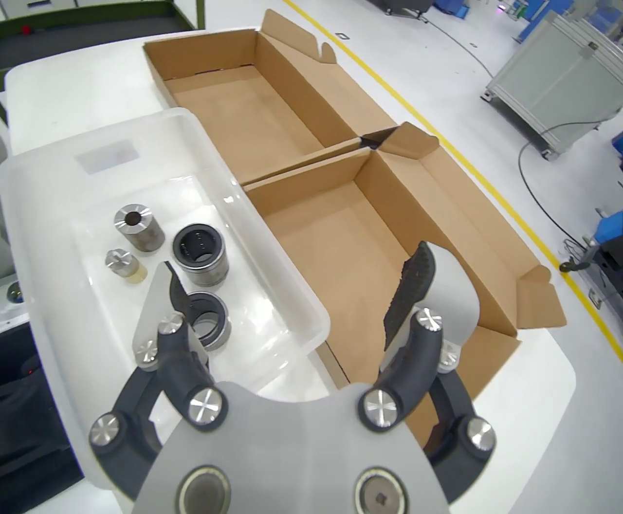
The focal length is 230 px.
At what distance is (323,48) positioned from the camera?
1.833ft

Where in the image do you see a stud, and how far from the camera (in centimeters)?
(121, 265), 23.8 centimeters

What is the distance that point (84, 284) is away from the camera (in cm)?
26.0

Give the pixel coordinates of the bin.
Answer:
(273, 232)

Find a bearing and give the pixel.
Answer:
[212, 321]

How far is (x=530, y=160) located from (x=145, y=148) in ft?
9.195

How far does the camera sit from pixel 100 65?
406 millimetres

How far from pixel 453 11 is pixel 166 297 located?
5.984 m

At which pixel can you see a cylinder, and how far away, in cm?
[137,227], 25.2 cm

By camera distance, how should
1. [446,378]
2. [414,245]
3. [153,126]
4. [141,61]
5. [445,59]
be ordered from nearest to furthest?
1. [446,378]
2. [153,126]
3. [414,245]
4. [141,61]
5. [445,59]

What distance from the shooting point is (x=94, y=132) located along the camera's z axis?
23.5cm

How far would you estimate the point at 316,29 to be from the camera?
6.450ft

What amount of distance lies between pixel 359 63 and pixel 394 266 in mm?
2192

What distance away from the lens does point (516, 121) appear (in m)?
2.171

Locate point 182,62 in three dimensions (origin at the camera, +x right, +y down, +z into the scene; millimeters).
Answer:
(-216, -339, 405)

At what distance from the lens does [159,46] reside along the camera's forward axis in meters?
0.365

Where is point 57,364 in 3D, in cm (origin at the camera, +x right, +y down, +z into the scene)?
(-17.6, 8.4, 15.6)

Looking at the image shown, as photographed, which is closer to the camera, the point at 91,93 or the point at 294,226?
the point at 294,226

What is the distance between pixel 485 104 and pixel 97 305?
3163 mm

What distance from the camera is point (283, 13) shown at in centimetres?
196.3

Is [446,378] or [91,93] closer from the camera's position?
[446,378]
